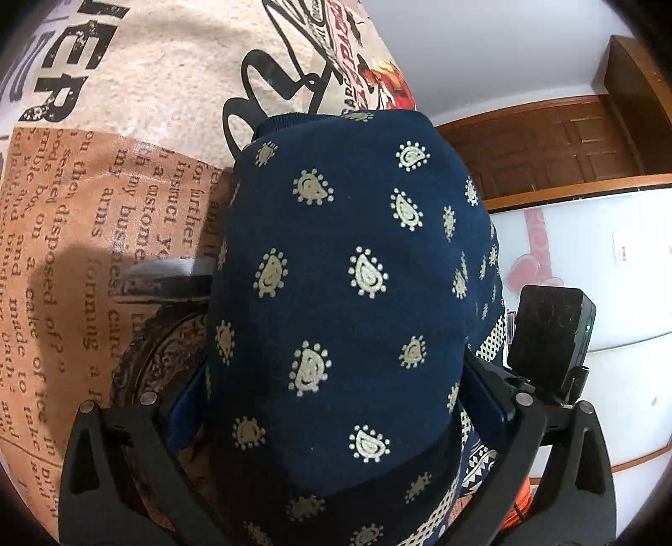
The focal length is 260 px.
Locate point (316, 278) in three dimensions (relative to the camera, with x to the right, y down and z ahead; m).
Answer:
(-0.005, 0.002, 0.069)

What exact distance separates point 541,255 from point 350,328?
1287 mm

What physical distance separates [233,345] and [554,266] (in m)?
1.323

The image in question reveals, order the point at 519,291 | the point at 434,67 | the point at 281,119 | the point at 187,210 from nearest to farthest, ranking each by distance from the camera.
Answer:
the point at 187,210 < the point at 281,119 < the point at 519,291 < the point at 434,67

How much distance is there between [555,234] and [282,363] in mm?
1325

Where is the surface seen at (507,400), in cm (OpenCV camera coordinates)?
(5.7, 4.3, 6.4)

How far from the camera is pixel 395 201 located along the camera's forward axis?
0.249 ft

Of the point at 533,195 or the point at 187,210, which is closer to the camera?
the point at 187,210

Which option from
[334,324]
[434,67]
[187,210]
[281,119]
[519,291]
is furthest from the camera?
[434,67]

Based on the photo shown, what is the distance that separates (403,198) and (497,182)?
1912 millimetres

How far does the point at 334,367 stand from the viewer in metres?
0.063

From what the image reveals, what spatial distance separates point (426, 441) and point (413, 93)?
6.757ft

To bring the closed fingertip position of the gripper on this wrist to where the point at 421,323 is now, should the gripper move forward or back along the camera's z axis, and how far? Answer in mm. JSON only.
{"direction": "back", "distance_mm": 60}

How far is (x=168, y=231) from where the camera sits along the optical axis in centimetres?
9.1

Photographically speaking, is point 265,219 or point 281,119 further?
point 281,119

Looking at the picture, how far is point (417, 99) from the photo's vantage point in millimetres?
1589

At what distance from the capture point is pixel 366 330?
0.219 ft

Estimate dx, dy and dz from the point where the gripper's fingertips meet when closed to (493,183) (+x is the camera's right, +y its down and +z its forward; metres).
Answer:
(1.119, -0.656, 1.392)

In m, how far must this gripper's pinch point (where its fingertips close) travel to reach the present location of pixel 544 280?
1.252

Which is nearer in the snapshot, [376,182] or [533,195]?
[376,182]

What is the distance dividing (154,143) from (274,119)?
0.068m

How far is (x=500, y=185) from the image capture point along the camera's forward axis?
4.887ft

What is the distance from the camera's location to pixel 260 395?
6.3 cm

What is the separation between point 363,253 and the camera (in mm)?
71

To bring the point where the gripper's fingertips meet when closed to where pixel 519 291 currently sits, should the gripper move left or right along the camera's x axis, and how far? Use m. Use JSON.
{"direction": "right", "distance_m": 0.867}

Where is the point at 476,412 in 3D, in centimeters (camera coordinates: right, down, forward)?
(5.2, 5.3, 7.5)

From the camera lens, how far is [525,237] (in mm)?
974
